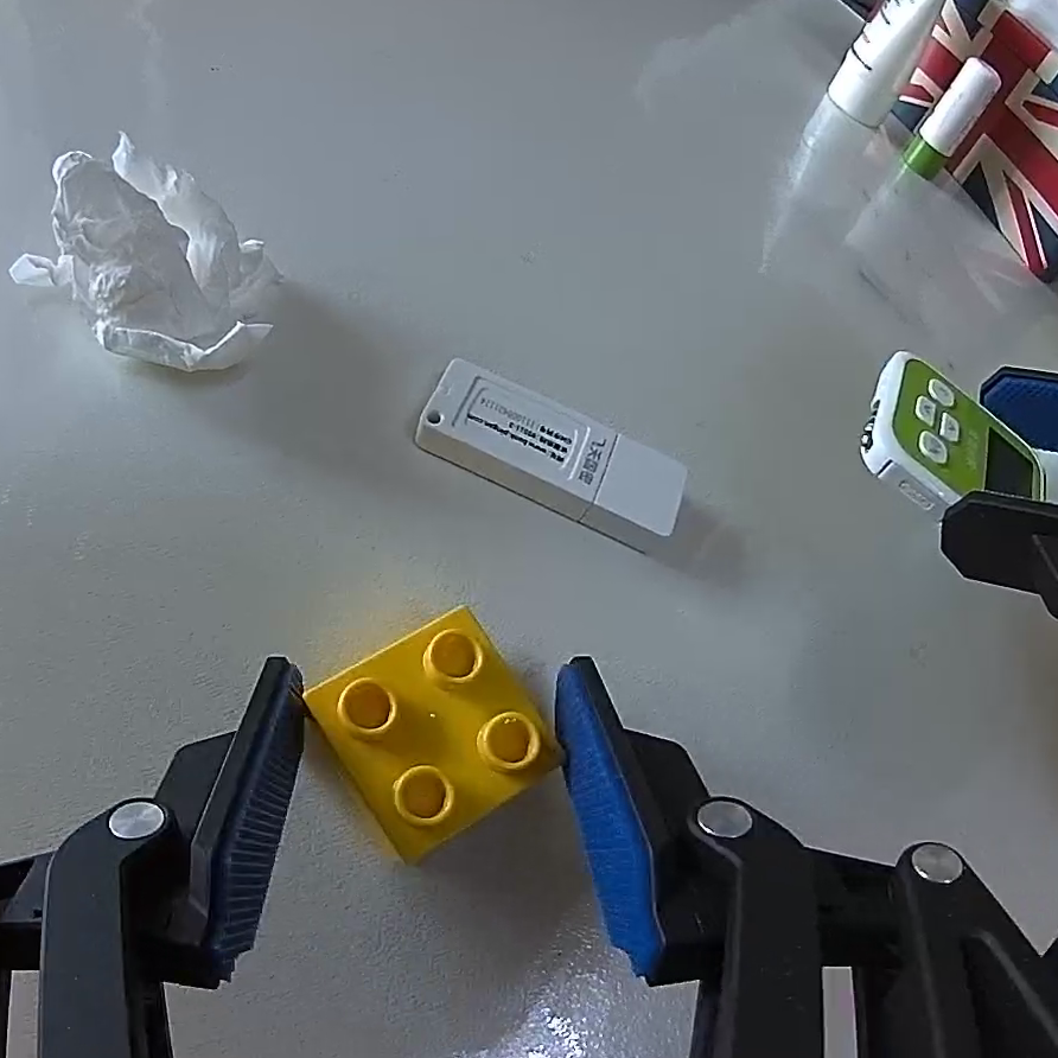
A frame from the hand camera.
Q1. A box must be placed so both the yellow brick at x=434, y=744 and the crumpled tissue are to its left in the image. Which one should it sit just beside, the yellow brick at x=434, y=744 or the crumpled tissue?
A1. the yellow brick

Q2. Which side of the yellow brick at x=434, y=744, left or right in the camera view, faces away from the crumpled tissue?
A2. right

